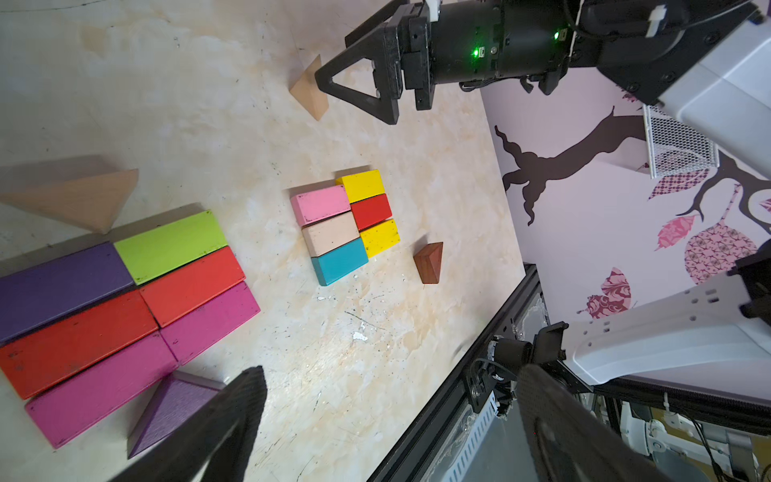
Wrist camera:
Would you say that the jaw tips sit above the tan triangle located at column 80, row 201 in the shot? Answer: no
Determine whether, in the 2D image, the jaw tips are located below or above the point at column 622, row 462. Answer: above
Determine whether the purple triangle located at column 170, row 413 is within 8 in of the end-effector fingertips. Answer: yes
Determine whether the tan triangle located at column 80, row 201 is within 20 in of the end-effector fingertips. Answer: yes
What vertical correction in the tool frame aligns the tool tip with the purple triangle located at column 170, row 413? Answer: down 3.3 in
